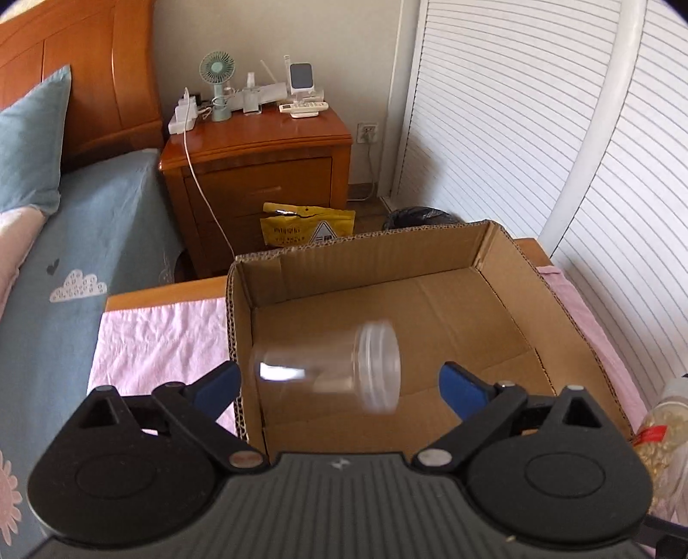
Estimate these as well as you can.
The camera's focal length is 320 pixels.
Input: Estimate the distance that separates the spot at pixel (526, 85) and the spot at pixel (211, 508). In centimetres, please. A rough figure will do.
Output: The direct distance between the spot at pixel (526, 85) and the spot at pixel (211, 508) works out to 81 centimetres.
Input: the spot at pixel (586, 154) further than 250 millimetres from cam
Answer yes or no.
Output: Yes
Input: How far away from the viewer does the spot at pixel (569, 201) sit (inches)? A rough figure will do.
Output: The spot at pixel (569, 201) sits 19 inches from the camera.
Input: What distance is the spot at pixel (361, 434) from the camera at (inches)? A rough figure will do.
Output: Looking through the camera, the spot at pixel (361, 434) is about 8 inches away.
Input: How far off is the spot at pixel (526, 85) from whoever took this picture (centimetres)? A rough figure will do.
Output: Measured from the camera, the spot at pixel (526, 85) is 52 centimetres away.
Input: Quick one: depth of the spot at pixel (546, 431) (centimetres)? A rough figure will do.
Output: Seen from the camera, the spot at pixel (546, 431) lies at a depth of 6 centimetres.
